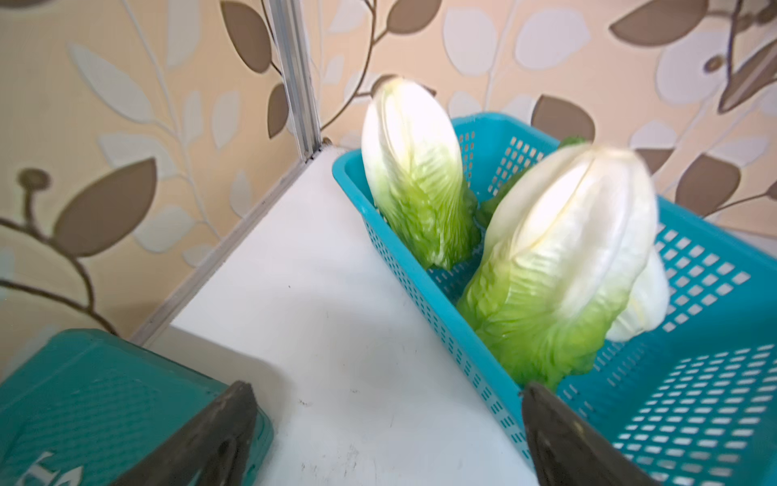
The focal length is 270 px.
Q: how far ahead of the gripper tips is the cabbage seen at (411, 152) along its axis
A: 195 mm.
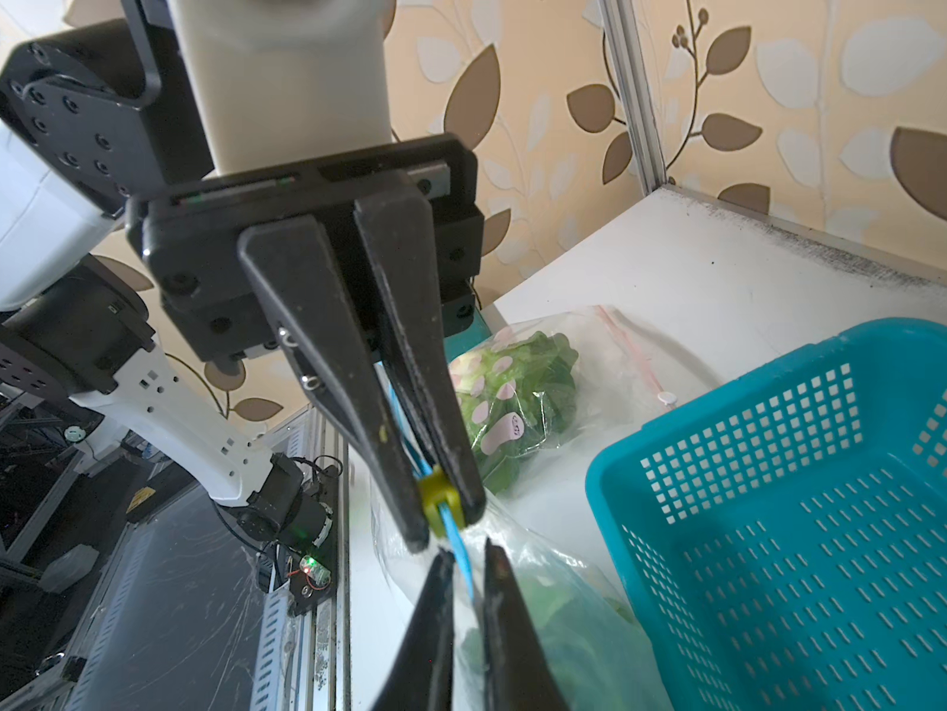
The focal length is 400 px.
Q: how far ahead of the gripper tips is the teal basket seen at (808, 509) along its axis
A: 174 mm.
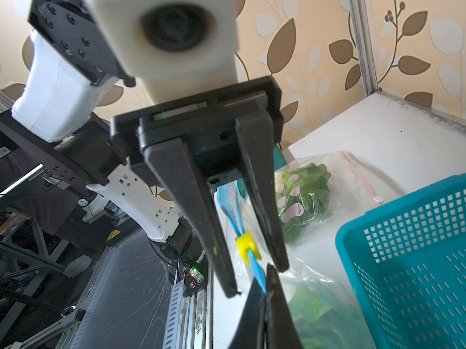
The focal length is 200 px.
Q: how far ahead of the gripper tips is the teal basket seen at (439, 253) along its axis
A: 169 mm.
